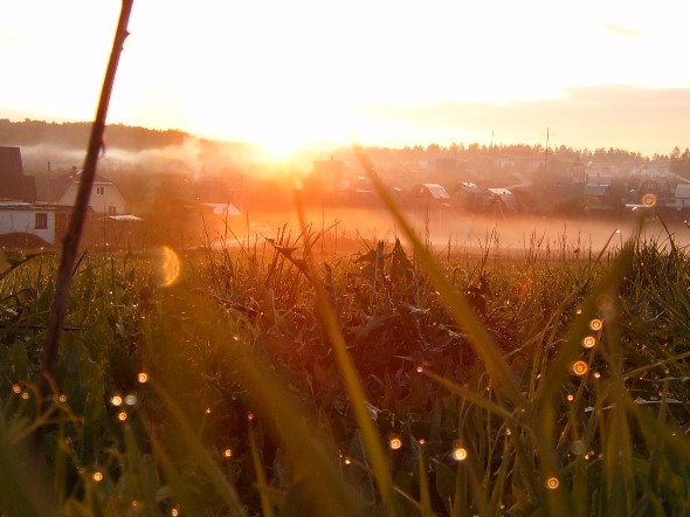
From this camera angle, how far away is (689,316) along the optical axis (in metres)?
3.24

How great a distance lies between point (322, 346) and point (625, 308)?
134cm

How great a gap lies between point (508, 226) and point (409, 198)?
35496 millimetres

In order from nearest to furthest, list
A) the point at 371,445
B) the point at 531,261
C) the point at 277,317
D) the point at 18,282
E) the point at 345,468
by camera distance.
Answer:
the point at 371,445, the point at 345,468, the point at 277,317, the point at 18,282, the point at 531,261

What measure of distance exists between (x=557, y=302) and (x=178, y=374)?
7.15ft

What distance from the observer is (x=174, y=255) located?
16.3 feet

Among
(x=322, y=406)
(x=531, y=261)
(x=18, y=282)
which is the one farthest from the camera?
(x=531, y=261)

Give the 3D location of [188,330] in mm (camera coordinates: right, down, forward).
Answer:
(-583, 269, 3186)

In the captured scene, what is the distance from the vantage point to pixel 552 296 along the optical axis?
426cm

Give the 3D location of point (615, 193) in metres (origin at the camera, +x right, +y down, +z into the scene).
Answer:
(16.63, -3.98, 51.00)

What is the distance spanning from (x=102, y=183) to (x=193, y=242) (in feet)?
123

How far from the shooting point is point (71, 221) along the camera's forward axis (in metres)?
1.20

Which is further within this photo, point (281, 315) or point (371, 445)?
point (281, 315)

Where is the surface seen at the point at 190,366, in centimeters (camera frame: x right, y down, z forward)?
(-49, 34, 268)

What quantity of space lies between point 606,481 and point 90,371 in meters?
1.33

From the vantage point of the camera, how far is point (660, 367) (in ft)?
9.39

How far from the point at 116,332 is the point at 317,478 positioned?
229 cm

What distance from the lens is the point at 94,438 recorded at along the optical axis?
1.92 meters

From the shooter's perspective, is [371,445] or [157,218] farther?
[157,218]

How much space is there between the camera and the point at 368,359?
2988mm

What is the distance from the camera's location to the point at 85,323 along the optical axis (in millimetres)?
3322

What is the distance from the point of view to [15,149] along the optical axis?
66446 mm

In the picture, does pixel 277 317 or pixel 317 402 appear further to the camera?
pixel 277 317
